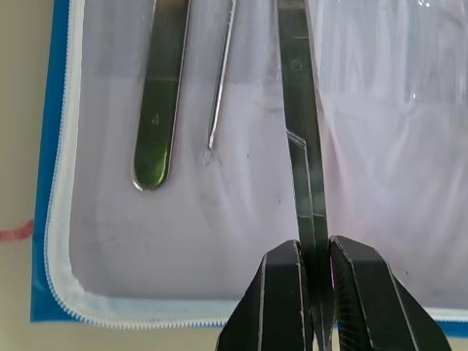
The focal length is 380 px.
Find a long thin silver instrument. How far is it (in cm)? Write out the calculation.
Pixel: (165, 58)
Opposite edges: (143, 89), (178, 94)
Size in the image = √((178 − 143)² + (94 − 89)²) = 35 px
Physical size ≈ 1.1 cm
Depth = focal length × physical size / size in the image = 380 × 1.1 / 35 = 11.9 cm
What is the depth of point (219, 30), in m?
0.12
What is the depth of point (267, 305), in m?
0.07
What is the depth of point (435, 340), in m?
0.06
